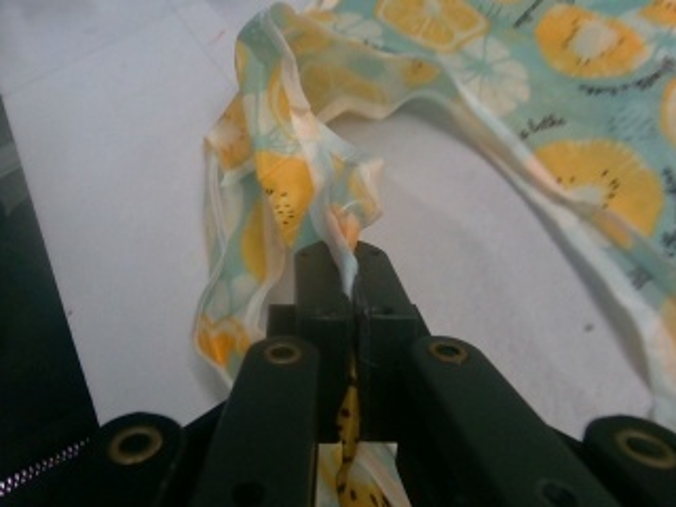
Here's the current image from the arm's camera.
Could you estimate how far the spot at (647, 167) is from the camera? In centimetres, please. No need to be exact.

18 cm

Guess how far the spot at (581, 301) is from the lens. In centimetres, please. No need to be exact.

16 cm

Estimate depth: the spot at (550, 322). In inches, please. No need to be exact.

6 in

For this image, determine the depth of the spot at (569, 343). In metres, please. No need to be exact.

0.15 m

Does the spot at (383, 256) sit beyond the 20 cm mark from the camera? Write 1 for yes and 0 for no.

0

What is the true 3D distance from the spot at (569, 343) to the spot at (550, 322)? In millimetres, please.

8 mm

